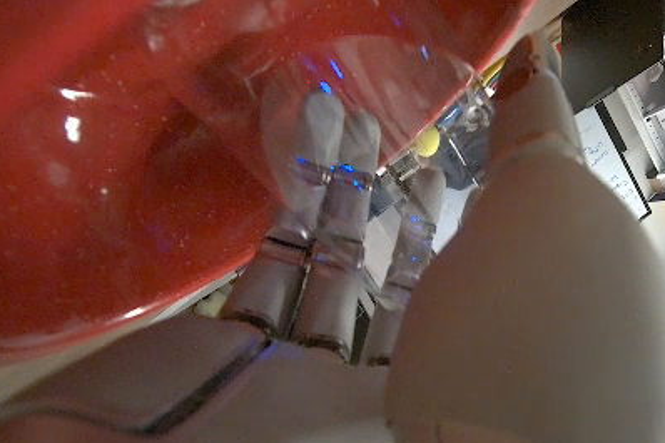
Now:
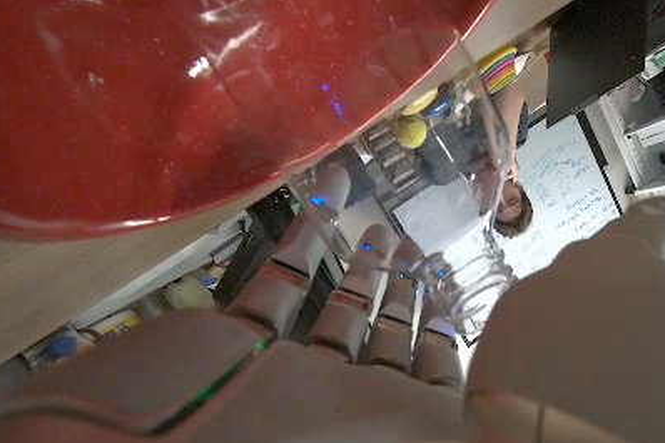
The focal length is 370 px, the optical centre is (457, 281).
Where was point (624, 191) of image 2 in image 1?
[645, 176]
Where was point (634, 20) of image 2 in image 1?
[650, 7]
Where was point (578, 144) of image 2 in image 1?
[595, 131]
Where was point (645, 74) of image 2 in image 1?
[664, 55]
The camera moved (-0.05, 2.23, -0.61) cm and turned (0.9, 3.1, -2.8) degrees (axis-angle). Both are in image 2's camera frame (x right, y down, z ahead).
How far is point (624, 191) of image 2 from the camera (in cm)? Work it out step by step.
Same point in image 1: (645, 176)
Lens distortion: small, but non-square pixels can throw off triangulation
Depth by eye ~ 237.6 cm
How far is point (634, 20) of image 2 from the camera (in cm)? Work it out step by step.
Same point in image 1: (650, 7)
Lens distortion: small, but non-square pixels can throw off triangulation
Depth by eye ~ 62.1 cm
